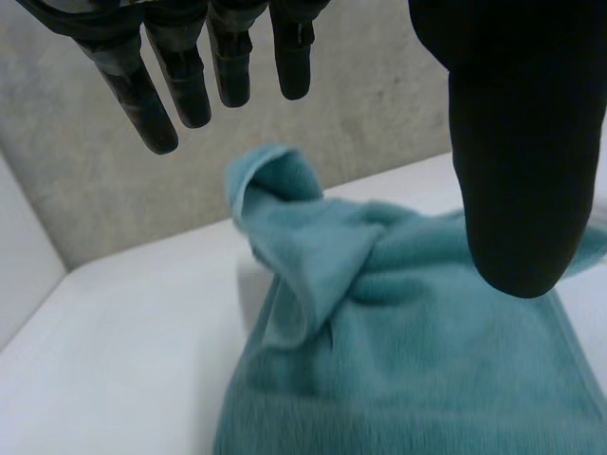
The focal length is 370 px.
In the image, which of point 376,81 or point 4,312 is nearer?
point 4,312

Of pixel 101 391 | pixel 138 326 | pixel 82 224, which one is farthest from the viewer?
pixel 82 224

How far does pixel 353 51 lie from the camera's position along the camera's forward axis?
26.70 inches

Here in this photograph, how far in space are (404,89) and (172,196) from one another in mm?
491

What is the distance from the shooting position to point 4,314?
1.631 ft

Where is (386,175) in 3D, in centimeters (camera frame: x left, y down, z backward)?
(-16.6, -11.1, -75.2)

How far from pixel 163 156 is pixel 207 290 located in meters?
0.30

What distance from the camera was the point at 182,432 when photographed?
0.31 meters

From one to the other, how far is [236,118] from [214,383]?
47.9cm

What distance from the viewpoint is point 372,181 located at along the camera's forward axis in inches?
29.10

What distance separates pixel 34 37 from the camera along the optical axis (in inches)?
22.63

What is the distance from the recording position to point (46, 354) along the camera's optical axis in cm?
44.6

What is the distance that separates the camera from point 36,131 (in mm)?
618

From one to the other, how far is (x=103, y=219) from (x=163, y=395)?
44.9cm

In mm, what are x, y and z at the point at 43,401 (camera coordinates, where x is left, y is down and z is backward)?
(264, 173, -373)

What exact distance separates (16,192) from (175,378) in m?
0.48

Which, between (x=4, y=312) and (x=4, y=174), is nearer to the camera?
(x=4, y=312)

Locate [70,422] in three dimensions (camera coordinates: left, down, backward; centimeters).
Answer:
(21.7, 17.8, -34.2)

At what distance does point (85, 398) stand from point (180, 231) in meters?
0.40

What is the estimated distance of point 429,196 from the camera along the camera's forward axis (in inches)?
25.02

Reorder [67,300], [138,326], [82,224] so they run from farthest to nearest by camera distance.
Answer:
[82,224] → [67,300] → [138,326]

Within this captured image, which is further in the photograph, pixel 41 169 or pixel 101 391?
pixel 41 169

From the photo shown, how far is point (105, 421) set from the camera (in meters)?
0.34
